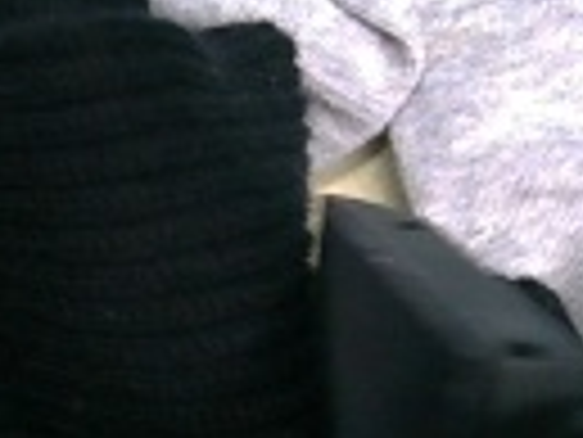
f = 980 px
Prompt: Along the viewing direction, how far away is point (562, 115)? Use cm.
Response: roughly 15.5cm

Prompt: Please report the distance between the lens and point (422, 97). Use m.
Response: roughly 0.157m

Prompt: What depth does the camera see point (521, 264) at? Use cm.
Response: roughly 15.3cm

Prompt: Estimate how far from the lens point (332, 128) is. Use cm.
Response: roughly 15.5cm

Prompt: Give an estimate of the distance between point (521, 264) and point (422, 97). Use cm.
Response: roughly 2.9cm

